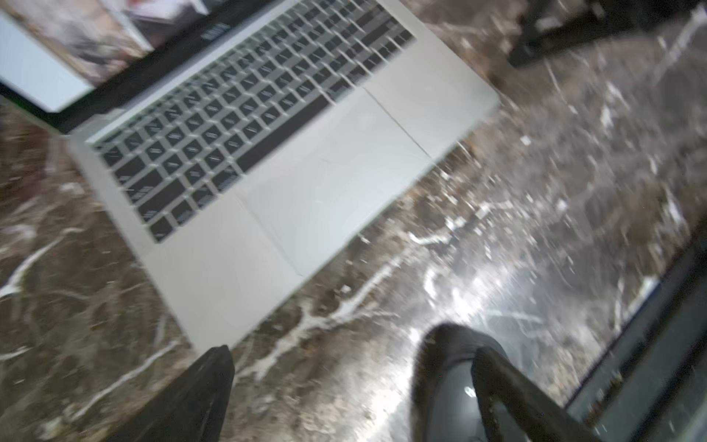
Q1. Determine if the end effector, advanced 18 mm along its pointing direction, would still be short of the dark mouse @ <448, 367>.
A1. yep

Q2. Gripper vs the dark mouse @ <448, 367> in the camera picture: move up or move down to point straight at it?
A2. For pointing at the dark mouse @ <448, 367>, the required shift in the wrist image is down.

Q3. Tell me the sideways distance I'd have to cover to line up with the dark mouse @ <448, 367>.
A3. I need to move sideways to line up with the dark mouse @ <448, 367>, and the move is 62 mm right.

